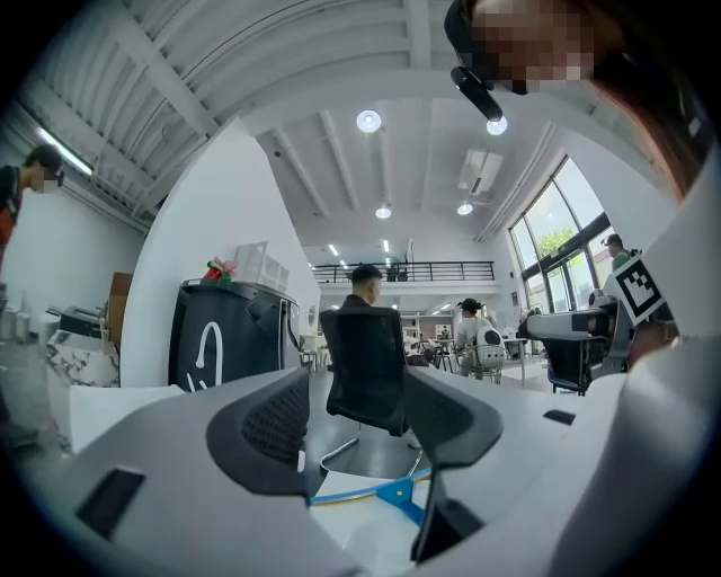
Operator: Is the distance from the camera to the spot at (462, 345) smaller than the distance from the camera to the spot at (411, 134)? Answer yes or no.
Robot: yes
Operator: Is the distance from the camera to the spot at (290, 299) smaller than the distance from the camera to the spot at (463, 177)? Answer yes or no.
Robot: yes
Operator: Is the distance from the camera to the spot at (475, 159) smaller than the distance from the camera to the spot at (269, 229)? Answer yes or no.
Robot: no
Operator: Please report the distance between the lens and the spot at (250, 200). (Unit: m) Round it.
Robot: 2.1 meters
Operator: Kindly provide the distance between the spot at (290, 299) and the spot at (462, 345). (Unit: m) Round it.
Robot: 1.9 meters
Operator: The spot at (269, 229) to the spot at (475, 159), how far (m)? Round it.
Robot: 5.7 meters
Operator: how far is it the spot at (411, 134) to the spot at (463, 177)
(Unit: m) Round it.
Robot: 2.1 meters
